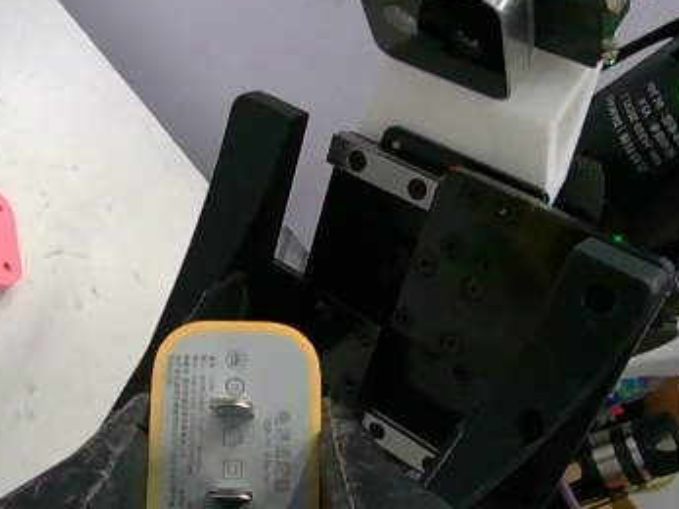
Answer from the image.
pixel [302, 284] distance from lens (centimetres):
23.7
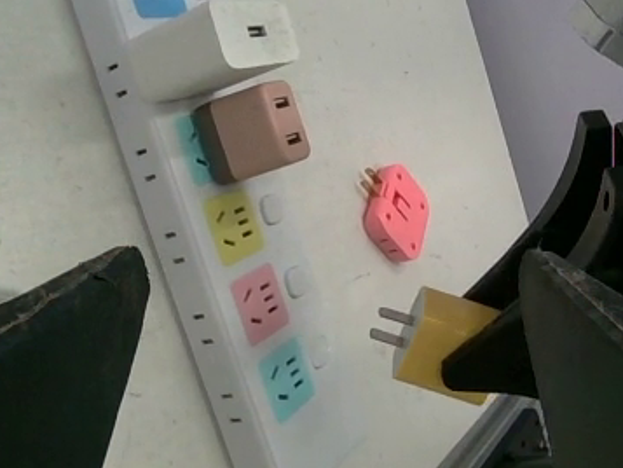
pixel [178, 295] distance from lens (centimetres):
34.3
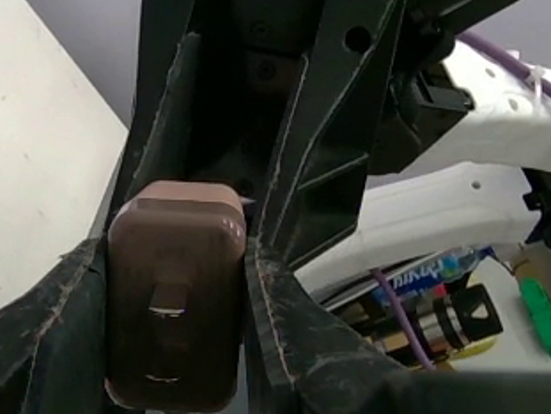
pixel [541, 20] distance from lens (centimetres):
74.1
